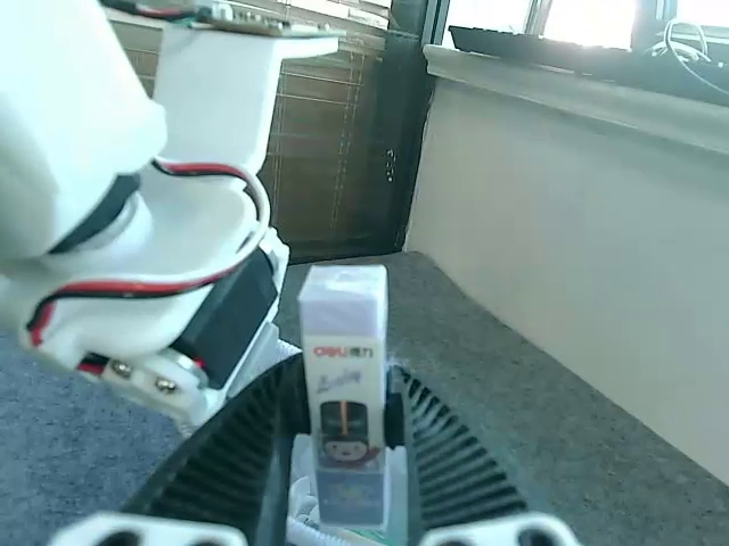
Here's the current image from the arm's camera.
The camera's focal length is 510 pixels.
the spot at pixel (553, 213) depth value (millimetres): 536
est. distance the spot at pixel (433, 54) to the spot at pixel (89, 412) (millimetres): 533
Euclidean the spot at pixel (366, 170)–the spot at pixel (624, 164) (millimetres): 327
depth to the spot at pixel (433, 54) (millimetres): 636
the spot at pixel (366, 170) range from camera (millimetres): 684
line length the spot at pixel (543, 396) to the spot at pixel (553, 213) (millimetres): 187
nearer item, the spot at pixel (89, 412) vs the spot at pixel (543, 396): spot at pixel (89, 412)
